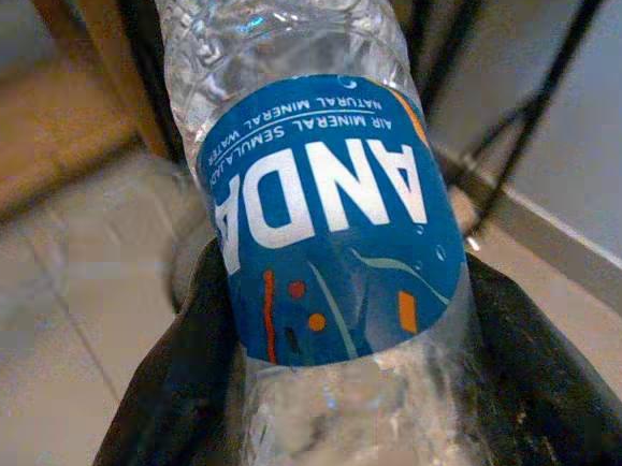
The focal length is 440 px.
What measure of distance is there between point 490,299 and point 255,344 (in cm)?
3.9

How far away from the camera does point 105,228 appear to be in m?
0.935

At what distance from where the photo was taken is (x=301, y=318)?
0.064 meters

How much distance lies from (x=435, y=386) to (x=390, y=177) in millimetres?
32

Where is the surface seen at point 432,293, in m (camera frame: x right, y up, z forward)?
(0.018, -0.009, 0.066)

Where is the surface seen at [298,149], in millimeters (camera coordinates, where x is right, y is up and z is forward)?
(-2, 13, 68)

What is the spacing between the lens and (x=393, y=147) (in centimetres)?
7.1

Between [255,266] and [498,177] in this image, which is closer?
[255,266]

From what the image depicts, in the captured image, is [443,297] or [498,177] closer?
[443,297]

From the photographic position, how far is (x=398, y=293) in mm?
64

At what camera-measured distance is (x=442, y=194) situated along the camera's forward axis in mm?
77

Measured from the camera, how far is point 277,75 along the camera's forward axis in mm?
78

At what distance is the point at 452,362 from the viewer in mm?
66

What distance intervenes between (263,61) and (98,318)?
2.887 ft

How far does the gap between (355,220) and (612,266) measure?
0.890 m

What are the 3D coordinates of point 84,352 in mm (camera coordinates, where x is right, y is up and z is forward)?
(-423, -223, 810)

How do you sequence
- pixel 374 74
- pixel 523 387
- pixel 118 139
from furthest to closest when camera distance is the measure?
pixel 118 139 → pixel 374 74 → pixel 523 387

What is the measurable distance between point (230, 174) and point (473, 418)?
0.175ft

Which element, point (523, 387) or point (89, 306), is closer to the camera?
point (523, 387)

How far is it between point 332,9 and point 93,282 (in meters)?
0.913

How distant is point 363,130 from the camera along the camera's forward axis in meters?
0.070

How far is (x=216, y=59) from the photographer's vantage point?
0.285 ft

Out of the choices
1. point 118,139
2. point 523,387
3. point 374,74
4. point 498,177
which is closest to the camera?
point 523,387
